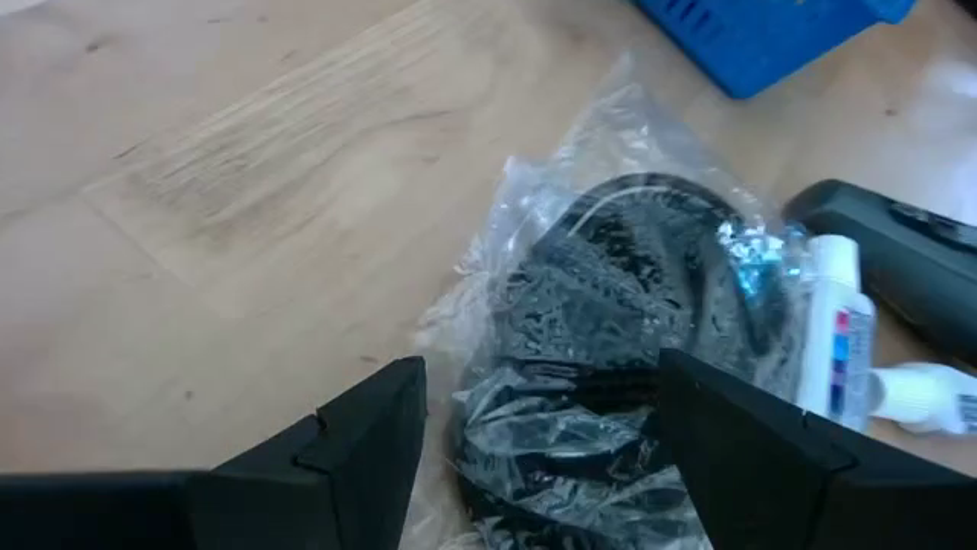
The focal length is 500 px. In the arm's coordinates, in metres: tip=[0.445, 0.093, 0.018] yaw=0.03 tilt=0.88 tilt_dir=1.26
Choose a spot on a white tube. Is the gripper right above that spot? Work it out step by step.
White tube: at (832, 344)
Where the gripper would land: (509, 384)
Error right in the picture ≈ 0.105 m
Error up in the picture ≈ 0.019 m
Picture right, in the arm's axes = (cos(yaw), sin(yaw)) = (cos(0.03), sin(0.03)) = (1.000, 0.030)
Picture up, in the arm's axes = (-sin(yaw), cos(yaw)) = (-0.030, 1.000)
Move = error right · picture right + error up · picture up = 0.105 · (1.000, 0.030) + 0.019 · (-0.030, 1.000) = (0.104, 0.022) m
Goal = tip + move = (0.445, 0.093) + (0.104, 0.022) = (0.549, 0.115) m
Distance to move = √(0.104² + 0.022²) = 0.106 m
Lined up (within 0.02 m)? 0.106 ≥ 0.02, so no
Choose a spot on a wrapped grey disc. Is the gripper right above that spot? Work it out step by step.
Wrapped grey disc: at (611, 352)
Where the gripper would land: (509, 384)
Error right in the picture ≈ 0.025 m
Error up in the picture ≈ 0.009 m
Picture right, in the arm's axes = (cos(yaw), sin(yaw)) = (cos(0.03), sin(0.03)) = (1.000, 0.030)
Picture up, in the arm's axes = (-sin(yaw), cos(yaw)) = (-0.030, 1.000)
Move = error right · picture right + error up · picture up = 0.025 · (1.000, 0.030) + 0.009 · (-0.030, 1.000) = (0.025, 0.010) m
Goal = tip + move = (0.445, 0.093) + (0.025, 0.010) = (0.470, 0.103) m
Distance to move = √(0.025² + 0.010²) = 0.027 m
Lined up (within 0.02 m)? 0.027 ≥ 0.02, so no
